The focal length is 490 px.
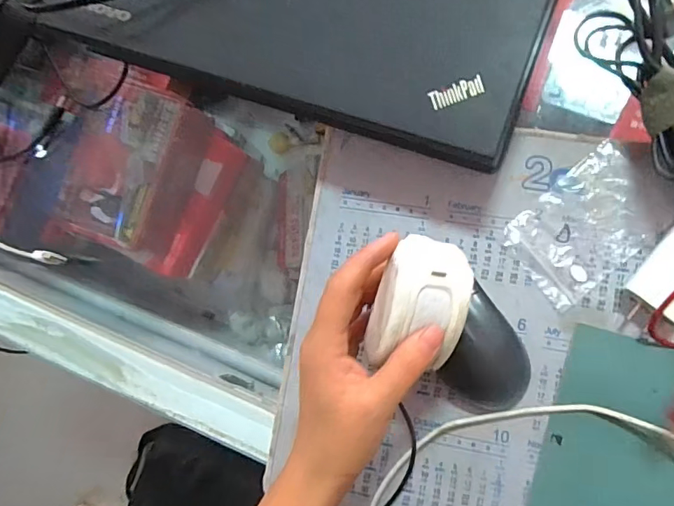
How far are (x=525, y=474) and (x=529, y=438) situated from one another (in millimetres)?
24

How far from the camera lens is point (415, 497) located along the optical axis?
0.33 m

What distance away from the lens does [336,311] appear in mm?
253

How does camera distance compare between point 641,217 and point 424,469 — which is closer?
point 641,217

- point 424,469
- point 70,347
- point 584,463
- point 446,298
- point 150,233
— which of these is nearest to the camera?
point 446,298

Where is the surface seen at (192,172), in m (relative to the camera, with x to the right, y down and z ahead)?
(-0.144, -0.083, 0.544)

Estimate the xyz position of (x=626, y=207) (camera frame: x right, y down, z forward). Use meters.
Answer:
(0.194, -0.031, 0.298)

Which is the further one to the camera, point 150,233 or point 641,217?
point 150,233

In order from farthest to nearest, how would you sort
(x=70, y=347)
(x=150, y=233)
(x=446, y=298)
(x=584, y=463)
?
(x=150, y=233)
(x=70, y=347)
(x=584, y=463)
(x=446, y=298)

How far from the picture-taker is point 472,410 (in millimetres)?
322

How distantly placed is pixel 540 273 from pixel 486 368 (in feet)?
0.24

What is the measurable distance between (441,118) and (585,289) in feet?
0.49

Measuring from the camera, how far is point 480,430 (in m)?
0.32

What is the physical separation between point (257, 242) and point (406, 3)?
1.307ft

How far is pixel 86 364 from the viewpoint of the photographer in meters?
0.44

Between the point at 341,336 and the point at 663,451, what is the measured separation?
0.729 feet

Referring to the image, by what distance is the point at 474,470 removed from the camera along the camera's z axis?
31.9 centimetres

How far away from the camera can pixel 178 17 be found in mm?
353

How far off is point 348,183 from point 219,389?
192mm

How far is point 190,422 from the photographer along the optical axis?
40.1 cm

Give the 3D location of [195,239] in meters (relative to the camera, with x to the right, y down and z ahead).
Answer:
(-0.147, -0.014, 0.564)

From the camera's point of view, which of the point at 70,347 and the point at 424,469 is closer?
the point at 424,469

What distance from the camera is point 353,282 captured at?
0.25 meters
